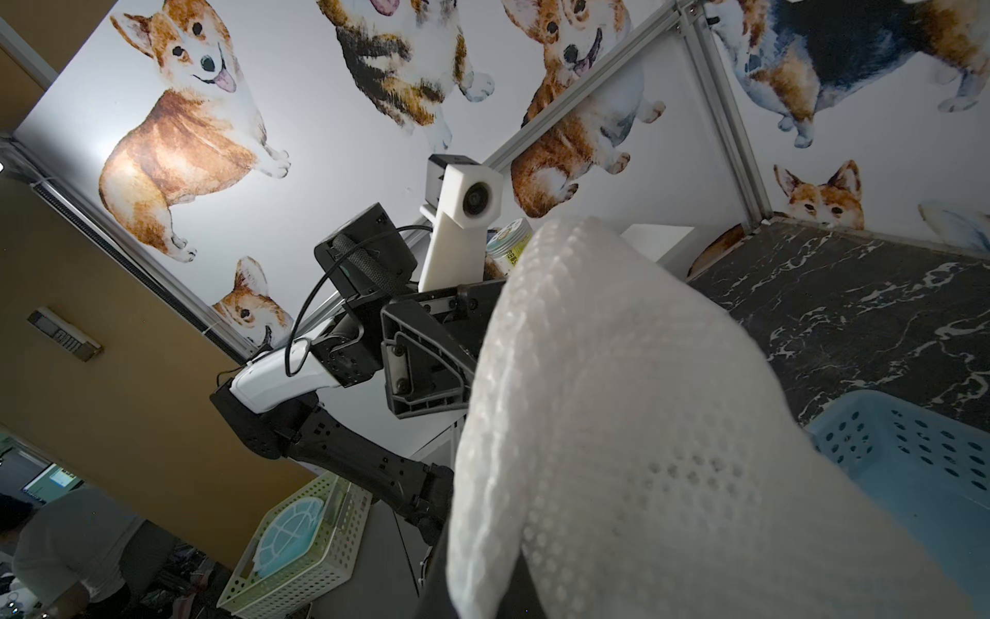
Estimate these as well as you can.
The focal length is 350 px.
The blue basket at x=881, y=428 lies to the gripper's right.
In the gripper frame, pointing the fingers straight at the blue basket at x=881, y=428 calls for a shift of 14.8 in right and 5.8 in down.
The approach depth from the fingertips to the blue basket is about 7.4 in.
